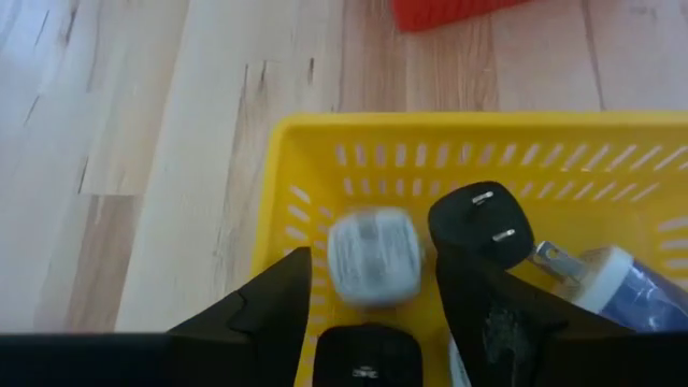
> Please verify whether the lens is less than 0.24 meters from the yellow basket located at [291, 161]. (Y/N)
Y
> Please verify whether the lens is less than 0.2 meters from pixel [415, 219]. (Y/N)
Y
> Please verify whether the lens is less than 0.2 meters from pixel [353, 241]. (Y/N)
Y
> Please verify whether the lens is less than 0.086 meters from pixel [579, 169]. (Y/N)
N
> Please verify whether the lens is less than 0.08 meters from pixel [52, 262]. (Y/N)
N
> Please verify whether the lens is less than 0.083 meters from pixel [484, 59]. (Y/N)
N
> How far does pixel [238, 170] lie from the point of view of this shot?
0.173 meters.
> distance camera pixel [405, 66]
About 0.178 meters from the camera.
